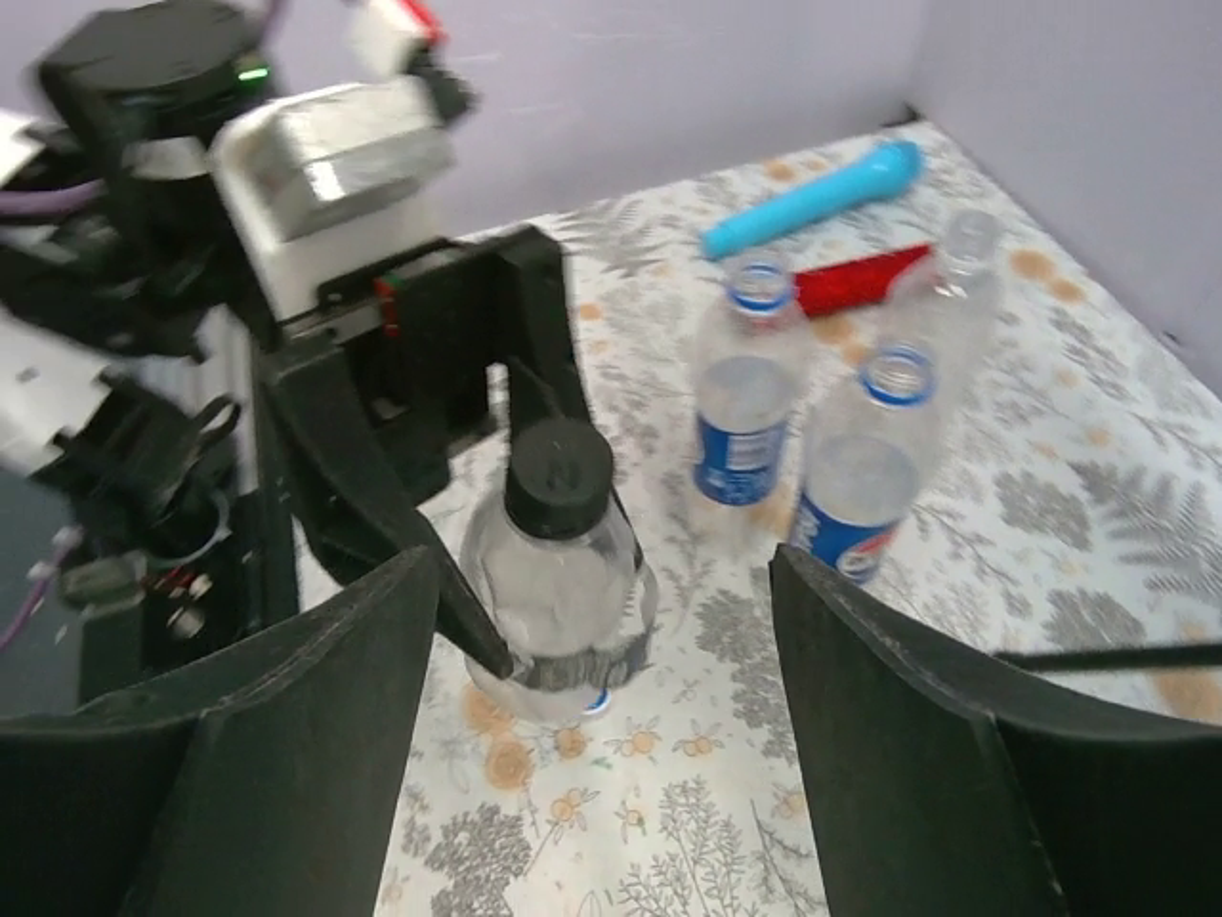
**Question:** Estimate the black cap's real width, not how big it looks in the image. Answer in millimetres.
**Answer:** 27 mm

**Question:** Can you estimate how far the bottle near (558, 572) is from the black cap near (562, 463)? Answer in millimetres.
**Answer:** 34 mm

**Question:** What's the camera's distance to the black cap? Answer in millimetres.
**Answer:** 200 mm

